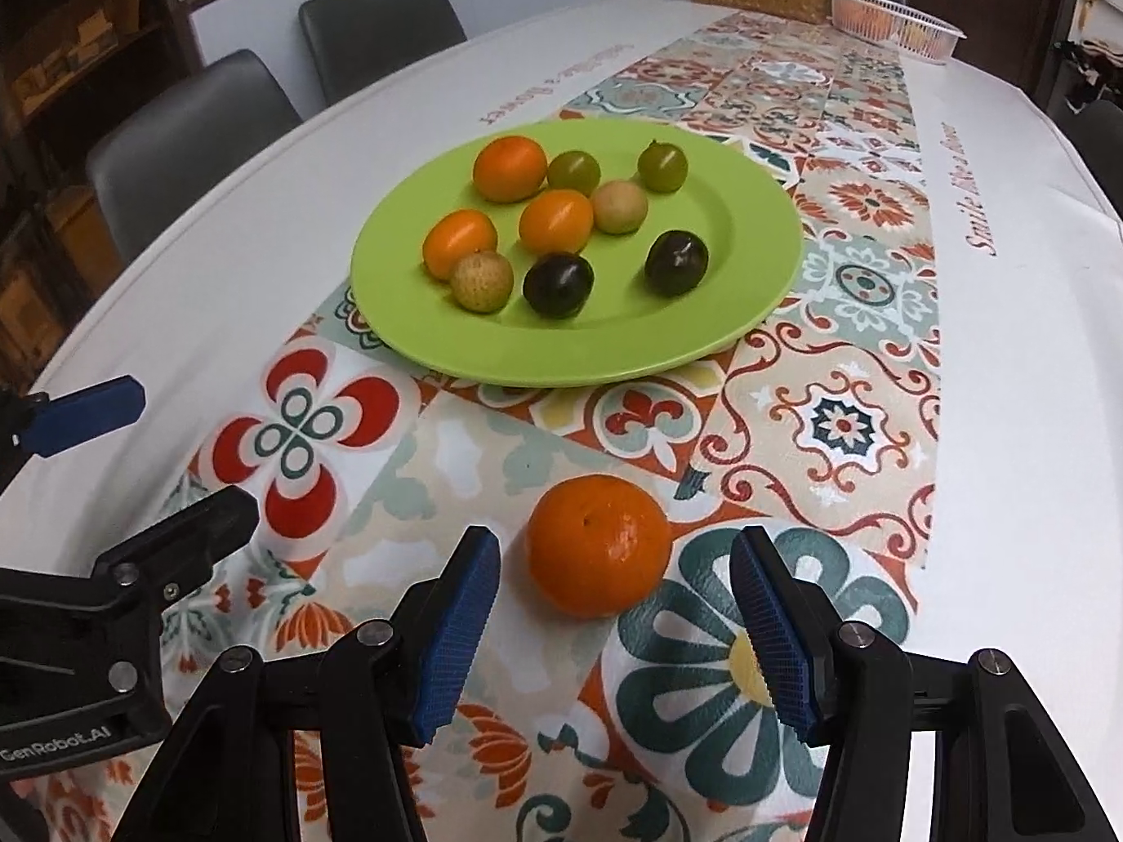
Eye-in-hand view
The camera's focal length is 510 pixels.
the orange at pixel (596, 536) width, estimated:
3.8 cm.
